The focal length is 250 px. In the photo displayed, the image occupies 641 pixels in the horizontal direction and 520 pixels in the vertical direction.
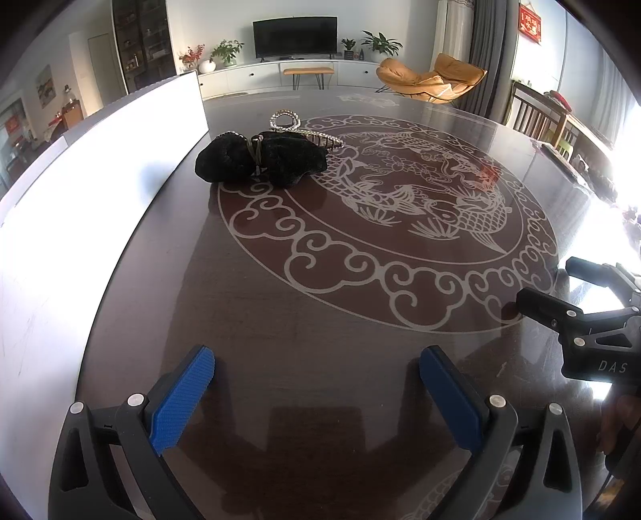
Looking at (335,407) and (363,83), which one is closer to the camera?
(335,407)

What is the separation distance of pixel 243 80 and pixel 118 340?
3.059 meters

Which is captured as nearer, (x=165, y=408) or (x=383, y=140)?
(x=165, y=408)

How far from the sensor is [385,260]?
0.488ft

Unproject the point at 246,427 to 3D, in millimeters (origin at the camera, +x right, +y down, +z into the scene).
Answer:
(-31, 69, 95)

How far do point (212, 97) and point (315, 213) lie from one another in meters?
3.175

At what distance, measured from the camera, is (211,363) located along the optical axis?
0.106m

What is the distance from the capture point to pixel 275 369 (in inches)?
4.40

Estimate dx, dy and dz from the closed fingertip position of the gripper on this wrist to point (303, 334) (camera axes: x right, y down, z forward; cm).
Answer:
(-0.5, -0.6, -0.8)

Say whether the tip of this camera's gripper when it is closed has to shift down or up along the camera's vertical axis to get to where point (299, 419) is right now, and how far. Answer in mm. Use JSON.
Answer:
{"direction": "down", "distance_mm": 29}

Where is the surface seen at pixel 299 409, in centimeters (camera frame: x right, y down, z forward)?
(-0.7, 6.0, 10.1)

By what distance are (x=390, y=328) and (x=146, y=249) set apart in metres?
0.179

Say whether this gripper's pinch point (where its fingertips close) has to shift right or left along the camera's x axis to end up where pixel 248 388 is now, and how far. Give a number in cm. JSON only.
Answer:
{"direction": "left", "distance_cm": 3.1}

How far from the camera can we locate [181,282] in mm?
140

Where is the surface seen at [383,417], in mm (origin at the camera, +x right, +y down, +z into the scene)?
(32, 65, 97)

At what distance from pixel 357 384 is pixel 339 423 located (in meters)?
0.021

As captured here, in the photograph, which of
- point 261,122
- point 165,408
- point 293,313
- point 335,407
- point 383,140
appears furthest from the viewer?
point 261,122

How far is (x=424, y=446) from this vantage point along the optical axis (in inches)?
3.42

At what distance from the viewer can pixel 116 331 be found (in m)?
0.119

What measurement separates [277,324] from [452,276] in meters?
0.111

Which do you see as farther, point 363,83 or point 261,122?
point 363,83

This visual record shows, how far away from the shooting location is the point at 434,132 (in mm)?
290

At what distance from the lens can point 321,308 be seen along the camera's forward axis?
13.0cm

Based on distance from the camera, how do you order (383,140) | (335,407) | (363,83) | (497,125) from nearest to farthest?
1. (335,407)
2. (383,140)
3. (497,125)
4. (363,83)

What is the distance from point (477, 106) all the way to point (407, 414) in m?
2.920

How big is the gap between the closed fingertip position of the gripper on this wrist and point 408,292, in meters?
0.060

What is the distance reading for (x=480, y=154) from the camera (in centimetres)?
26.2
